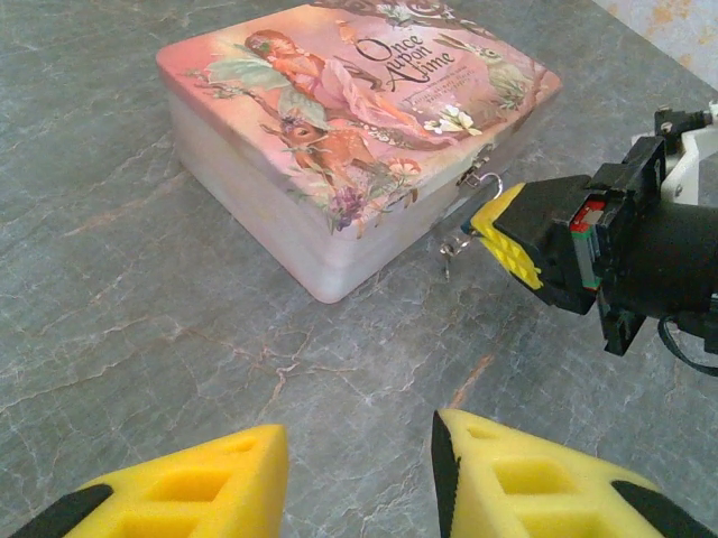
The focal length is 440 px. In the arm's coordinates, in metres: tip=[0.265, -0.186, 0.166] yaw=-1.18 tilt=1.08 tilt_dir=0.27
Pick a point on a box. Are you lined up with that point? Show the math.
Box: at (334, 120)
Where the gripper would land if lowered vertically: (296, 516)
Gap right in the picture ≈ 0.000 m
Gap up in the picture ≈ 0.198 m
Picture right, in the arm's axes = (cos(yaw), sin(yaw)) = (cos(-1.18), sin(-1.18)) = (0.381, -0.925)
Picture up, in the arm's axes = (-sin(yaw), cos(yaw)) = (0.925, 0.381)
Move = gap right × picture right + gap up × picture up = 0.000 × (0.381, -0.925) + 0.198 × (0.925, 0.381) = (0.183, 0.075) m
New position = tip + move = (0.265, -0.186) + (0.183, 0.075) = (0.448, -0.111) m
Length of the move = √(0.183² + 0.075²) = 0.198 m
Lined up (within 0.02 m)? 0.198 ≥ 0.02, so no
